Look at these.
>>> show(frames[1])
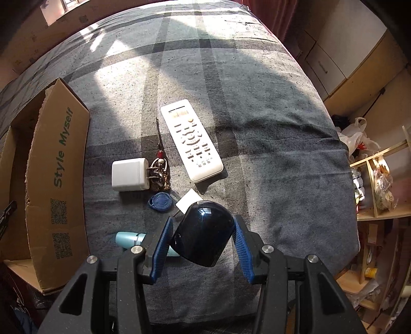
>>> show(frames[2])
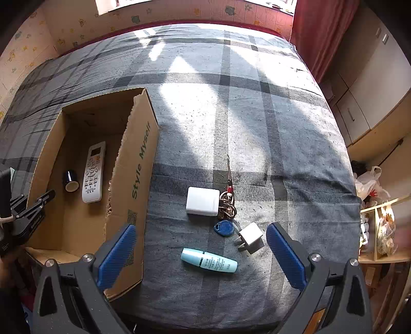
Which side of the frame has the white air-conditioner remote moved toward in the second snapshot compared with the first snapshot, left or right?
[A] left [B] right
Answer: [A]
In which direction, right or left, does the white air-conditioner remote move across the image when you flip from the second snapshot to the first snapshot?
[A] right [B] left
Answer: [A]
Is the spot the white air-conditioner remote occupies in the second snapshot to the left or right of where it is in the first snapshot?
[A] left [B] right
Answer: [A]
